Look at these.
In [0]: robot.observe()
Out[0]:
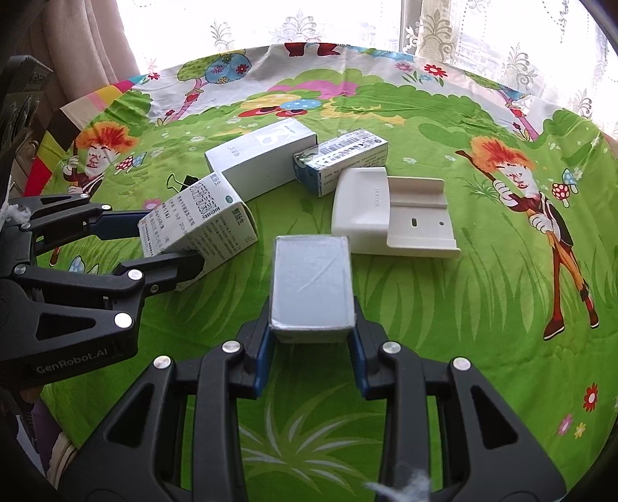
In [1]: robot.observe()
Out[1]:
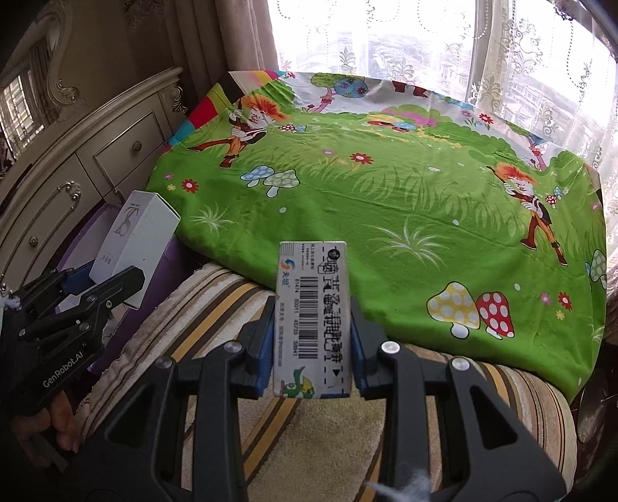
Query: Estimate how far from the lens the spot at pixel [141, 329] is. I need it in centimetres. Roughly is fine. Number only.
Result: 17
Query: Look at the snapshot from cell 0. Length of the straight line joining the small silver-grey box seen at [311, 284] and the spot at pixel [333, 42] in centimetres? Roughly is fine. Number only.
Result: 48
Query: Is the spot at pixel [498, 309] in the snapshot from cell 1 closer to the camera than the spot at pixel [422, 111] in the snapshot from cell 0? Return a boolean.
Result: True
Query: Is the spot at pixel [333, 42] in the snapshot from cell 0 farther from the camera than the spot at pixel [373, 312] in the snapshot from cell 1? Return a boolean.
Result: True
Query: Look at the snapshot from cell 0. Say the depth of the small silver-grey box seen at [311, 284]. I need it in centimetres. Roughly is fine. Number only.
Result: 10
